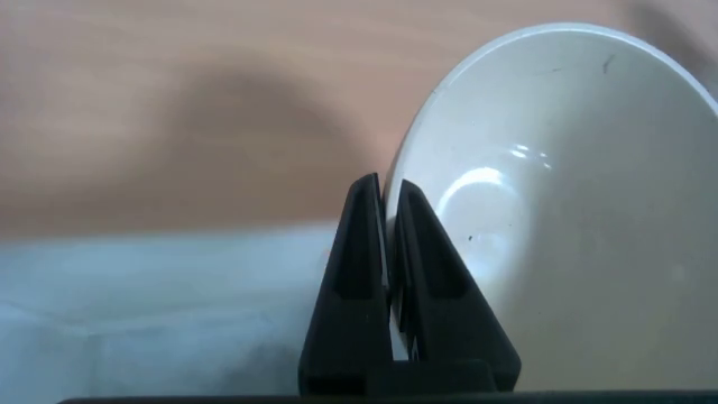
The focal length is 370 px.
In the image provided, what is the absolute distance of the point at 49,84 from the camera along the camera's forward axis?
0.188 meters

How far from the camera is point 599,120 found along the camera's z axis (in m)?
0.143

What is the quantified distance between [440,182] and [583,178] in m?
0.064

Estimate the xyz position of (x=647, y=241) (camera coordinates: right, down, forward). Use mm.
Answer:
(117, 15, 147)

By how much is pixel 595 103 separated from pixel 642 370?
10.2 centimetres

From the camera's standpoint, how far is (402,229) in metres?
0.092

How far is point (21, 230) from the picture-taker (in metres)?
0.156

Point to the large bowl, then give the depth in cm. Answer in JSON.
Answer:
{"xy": [561, 192], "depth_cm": 16.1}

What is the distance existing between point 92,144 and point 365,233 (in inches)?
6.74

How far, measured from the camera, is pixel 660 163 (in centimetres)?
13.9

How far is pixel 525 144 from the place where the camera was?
0.156 m

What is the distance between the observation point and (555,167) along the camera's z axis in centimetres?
15.9

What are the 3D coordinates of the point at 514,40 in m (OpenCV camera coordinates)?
(0.048, -0.052, 0.113)

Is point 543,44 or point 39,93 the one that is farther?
point 39,93

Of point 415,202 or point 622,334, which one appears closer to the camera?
point 415,202

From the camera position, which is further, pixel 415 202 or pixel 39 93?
pixel 39 93

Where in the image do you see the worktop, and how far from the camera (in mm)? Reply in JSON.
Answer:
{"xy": [168, 112], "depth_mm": 207}

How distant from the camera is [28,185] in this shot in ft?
0.539

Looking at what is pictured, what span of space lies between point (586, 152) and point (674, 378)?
0.293 feet
